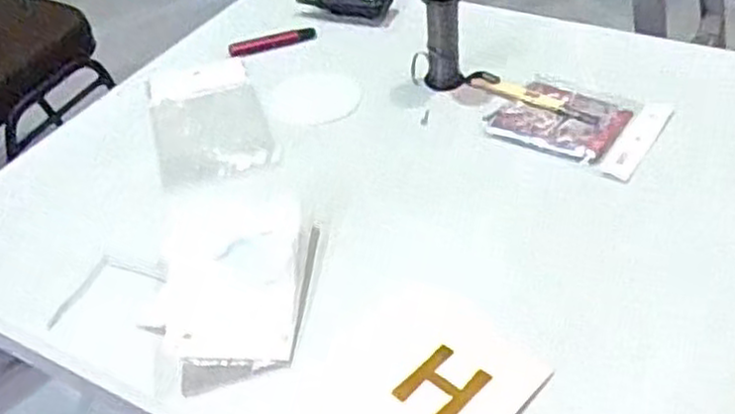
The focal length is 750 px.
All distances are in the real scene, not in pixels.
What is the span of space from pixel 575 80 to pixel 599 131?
10.3cm

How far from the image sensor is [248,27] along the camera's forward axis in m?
1.073

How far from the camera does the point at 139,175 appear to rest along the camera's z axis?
33.24 inches

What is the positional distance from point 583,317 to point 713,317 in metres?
0.108

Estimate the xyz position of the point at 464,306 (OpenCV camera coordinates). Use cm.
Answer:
(8.7, 9.0, 67.7)

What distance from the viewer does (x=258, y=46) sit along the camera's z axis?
104.5 centimetres

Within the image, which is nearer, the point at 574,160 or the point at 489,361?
the point at 489,361

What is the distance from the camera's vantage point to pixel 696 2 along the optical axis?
4.952 ft

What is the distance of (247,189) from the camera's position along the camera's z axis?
2.634 ft

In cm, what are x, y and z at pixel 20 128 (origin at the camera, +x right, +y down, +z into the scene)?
(-79.3, -18.0, 173.5)

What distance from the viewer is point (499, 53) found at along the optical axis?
95.9cm

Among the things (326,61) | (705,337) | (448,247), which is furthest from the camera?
(326,61)

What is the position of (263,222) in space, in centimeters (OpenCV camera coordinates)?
(-10.1, 1.5, 73.9)

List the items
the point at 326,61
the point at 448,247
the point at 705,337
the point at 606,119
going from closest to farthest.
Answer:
the point at 705,337
the point at 448,247
the point at 606,119
the point at 326,61

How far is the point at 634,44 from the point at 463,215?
15.52 inches

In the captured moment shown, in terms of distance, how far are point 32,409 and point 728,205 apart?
1325mm

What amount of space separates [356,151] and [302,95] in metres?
0.149

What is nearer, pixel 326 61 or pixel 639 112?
pixel 639 112

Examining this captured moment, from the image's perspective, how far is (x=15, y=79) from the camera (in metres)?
1.715

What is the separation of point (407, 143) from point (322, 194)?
12.7 cm

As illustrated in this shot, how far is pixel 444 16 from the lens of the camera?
89.2 cm

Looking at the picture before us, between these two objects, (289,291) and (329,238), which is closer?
(289,291)

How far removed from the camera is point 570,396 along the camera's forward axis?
23.48 inches
